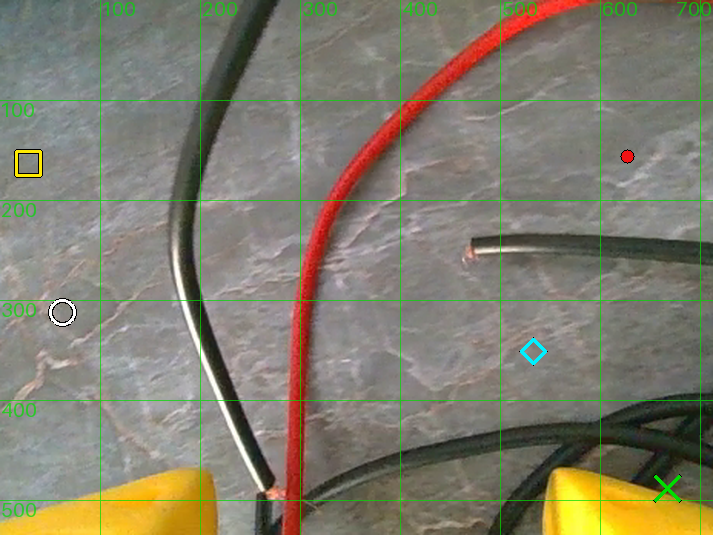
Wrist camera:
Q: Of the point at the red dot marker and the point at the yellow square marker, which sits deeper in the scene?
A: the point at the yellow square marker
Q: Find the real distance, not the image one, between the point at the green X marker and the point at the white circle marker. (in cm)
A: 14.0 cm
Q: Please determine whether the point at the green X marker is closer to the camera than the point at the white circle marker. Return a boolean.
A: true
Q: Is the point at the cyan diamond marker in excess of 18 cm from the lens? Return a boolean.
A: false
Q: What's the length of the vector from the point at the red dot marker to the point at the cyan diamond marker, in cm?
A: 3.6 cm
